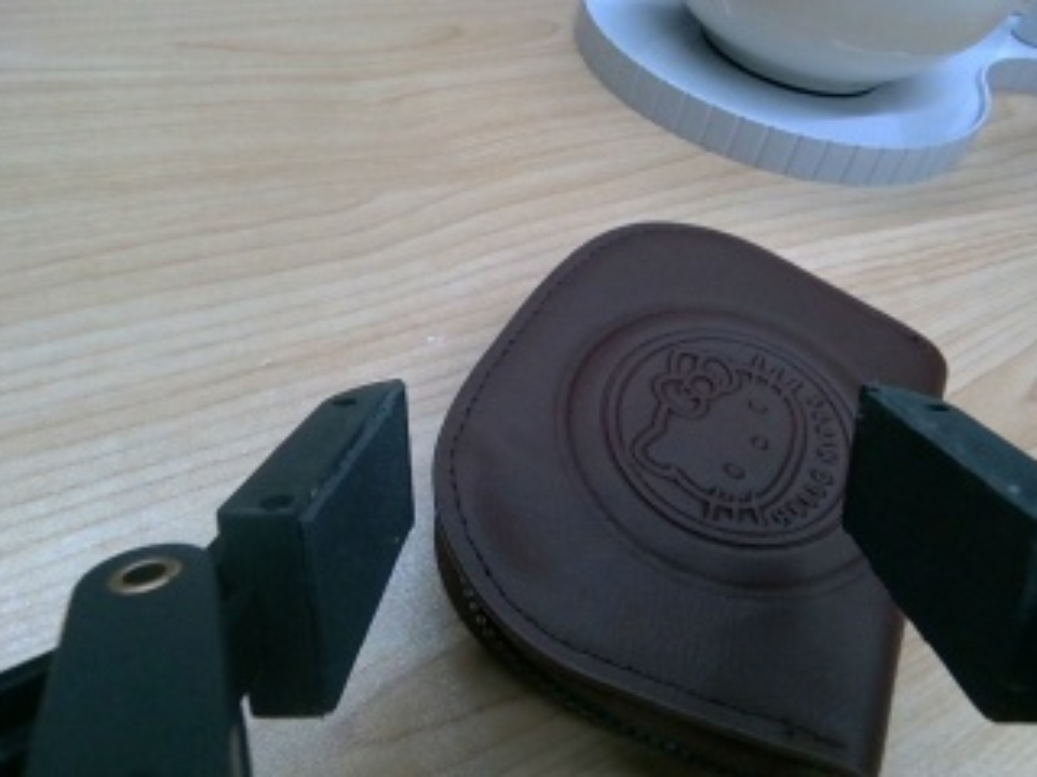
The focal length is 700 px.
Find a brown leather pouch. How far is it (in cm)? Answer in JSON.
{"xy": [662, 581], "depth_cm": 10.8}
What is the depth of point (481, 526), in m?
0.109
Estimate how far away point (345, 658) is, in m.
0.077
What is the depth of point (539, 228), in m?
0.200
